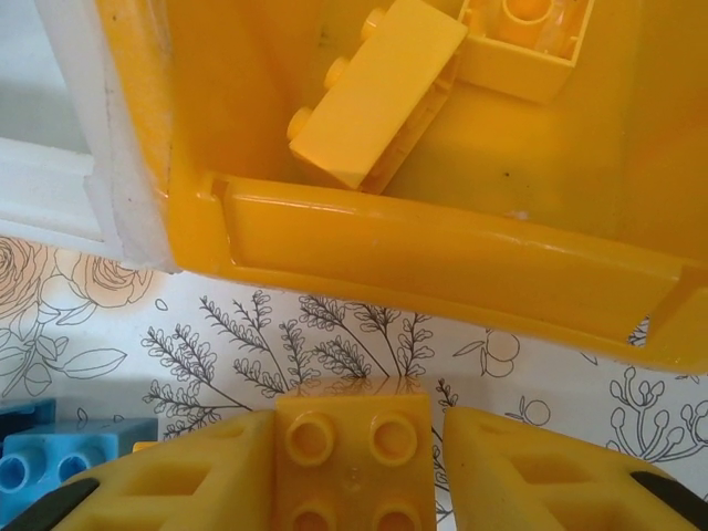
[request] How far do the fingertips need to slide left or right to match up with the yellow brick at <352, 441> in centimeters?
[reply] Left by 0.2 centimetres
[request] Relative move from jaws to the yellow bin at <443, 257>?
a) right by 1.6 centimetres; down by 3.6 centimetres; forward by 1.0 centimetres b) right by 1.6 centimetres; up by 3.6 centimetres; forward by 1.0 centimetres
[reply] b
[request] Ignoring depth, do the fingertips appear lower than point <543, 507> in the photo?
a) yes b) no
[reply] b
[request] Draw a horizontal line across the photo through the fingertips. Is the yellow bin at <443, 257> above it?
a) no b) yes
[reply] b
